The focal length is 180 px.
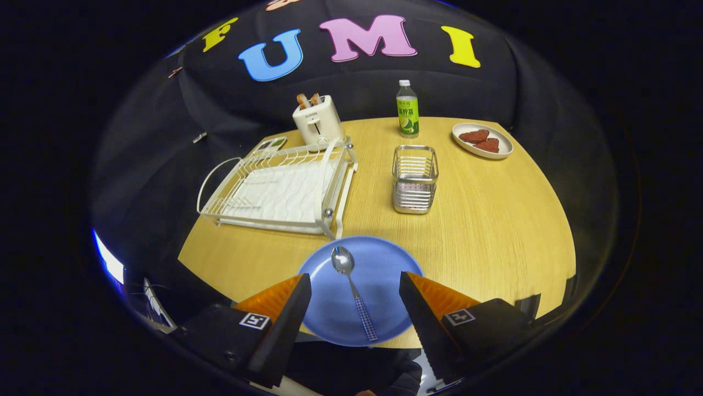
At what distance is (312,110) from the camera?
1.394 feet

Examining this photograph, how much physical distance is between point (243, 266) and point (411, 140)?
58.1 centimetres

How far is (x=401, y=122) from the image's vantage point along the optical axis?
46.7 cm

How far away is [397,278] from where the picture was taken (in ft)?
0.778

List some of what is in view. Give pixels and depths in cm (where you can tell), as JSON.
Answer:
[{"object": "metal wire basket", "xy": [414, 178]}, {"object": "white oval dish", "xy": [481, 139], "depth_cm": 40.1}, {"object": "white toaster", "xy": [317, 122], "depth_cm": 44.9}, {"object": "spoon", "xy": [351, 289], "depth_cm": 24.1}, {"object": "white dish rack", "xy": [280, 190], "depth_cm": 43.6}, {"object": "blue plate", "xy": [378, 275], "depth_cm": 24.7}]

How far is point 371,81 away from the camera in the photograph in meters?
0.563

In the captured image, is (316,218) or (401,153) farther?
(401,153)

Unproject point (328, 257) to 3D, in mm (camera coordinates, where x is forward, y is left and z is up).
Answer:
(273, 45, -94)

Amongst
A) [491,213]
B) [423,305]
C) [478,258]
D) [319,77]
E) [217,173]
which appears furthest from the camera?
[217,173]

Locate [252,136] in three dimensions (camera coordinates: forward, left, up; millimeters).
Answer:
(828, 585, 448)

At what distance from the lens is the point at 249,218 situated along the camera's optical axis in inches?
11.93

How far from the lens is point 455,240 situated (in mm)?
262

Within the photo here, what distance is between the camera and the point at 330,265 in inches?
10.54

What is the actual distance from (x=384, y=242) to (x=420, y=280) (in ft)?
0.450

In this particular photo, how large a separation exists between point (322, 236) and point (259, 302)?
235mm

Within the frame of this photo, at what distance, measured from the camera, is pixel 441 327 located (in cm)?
6.2

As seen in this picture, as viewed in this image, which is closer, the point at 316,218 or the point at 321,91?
the point at 316,218

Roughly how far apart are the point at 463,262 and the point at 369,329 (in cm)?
18.1
